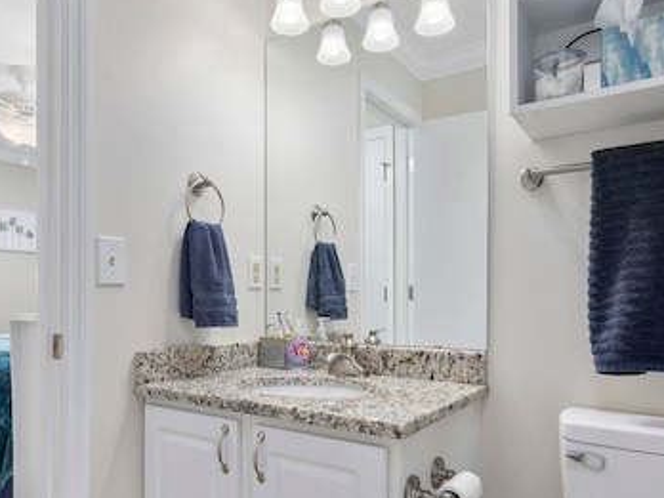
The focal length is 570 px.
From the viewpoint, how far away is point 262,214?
6.80ft

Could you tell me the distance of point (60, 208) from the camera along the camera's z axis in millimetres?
1440

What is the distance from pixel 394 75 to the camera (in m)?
1.90

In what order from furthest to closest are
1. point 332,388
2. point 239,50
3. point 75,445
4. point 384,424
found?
point 239,50
point 332,388
point 75,445
point 384,424

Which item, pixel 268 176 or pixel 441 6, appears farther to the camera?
pixel 268 176

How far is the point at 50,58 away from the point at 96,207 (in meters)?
0.38

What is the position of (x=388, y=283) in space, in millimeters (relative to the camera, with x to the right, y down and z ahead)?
(178, 115, 1847)

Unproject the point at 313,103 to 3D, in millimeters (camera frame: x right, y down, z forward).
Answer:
(-68, -506, 2092)

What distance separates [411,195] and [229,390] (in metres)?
0.83

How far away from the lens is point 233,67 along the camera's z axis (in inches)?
78.2

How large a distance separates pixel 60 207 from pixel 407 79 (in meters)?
1.09

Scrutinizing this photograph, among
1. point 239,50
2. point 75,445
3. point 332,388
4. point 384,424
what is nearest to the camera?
point 384,424

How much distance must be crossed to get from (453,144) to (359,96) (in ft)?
1.38

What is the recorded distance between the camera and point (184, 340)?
68.5 inches

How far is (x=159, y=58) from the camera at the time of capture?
172cm

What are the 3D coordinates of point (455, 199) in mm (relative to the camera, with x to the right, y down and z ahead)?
(359, -140, 1719)

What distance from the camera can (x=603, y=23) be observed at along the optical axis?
1348 mm

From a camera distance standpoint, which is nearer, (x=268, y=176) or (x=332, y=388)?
(x=332, y=388)

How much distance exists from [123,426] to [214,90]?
108 centimetres

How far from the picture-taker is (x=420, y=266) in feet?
5.85

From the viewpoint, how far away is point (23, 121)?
3.22 meters

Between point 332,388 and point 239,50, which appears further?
point 239,50

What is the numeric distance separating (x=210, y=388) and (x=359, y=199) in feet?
2.68
